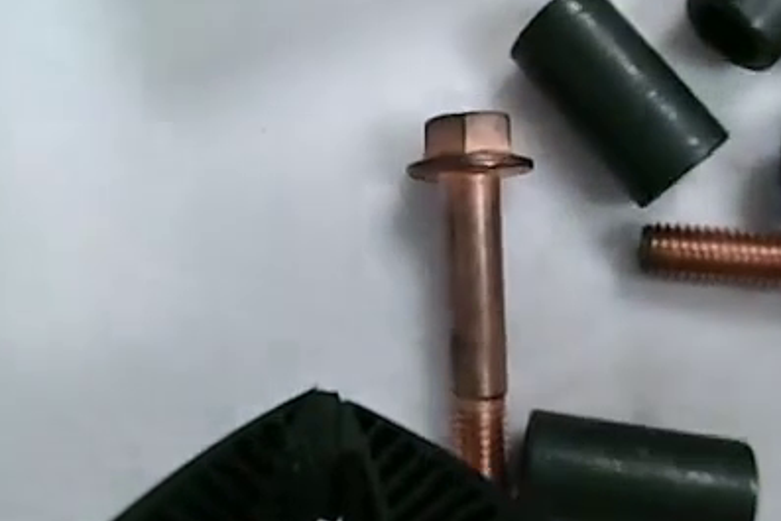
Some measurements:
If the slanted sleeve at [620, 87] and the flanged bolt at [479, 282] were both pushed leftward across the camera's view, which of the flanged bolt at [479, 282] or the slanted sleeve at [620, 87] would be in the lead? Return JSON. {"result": "the flanged bolt"}
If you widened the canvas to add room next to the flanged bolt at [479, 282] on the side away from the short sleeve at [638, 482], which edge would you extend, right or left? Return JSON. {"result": "left"}
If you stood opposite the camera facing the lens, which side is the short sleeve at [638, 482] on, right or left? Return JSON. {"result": "left"}
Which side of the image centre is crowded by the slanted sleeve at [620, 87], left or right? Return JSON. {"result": "right"}
